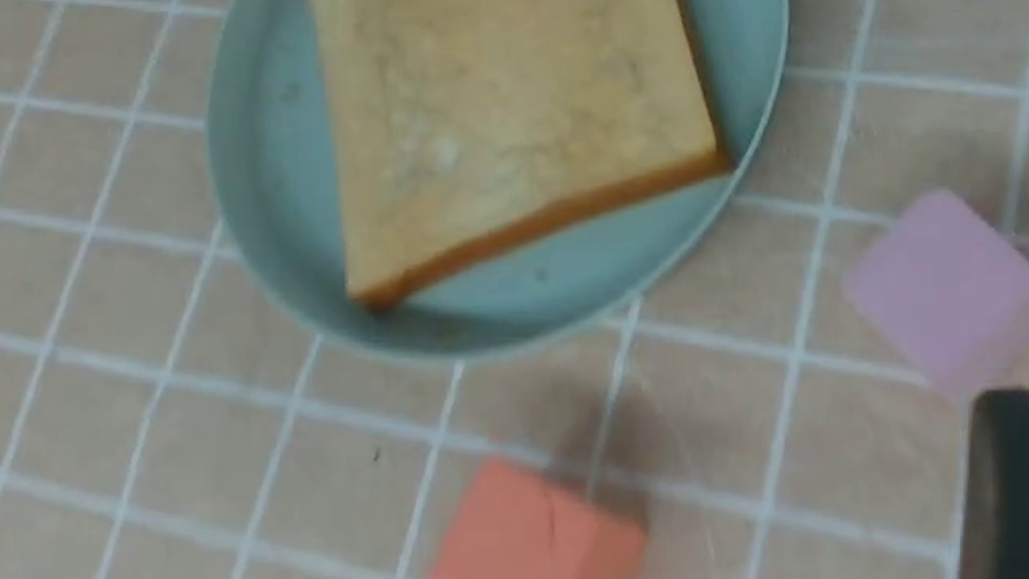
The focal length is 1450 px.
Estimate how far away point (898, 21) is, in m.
0.41
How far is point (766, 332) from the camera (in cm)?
38.8
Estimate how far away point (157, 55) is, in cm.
50.1
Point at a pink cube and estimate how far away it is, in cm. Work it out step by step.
Position in the image: (951, 292)
Endpoints: (888, 232), (1014, 358)
Span in pixels = √((1014 − 888)² + (358 − 232)²) = 178 px
True span ≈ 4.3 cm
Depth = focal length × true span / span in pixels = 1450 × 4.3 / 178 = 35.0 cm
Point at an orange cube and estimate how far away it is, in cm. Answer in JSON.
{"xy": [537, 560], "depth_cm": 35.0}
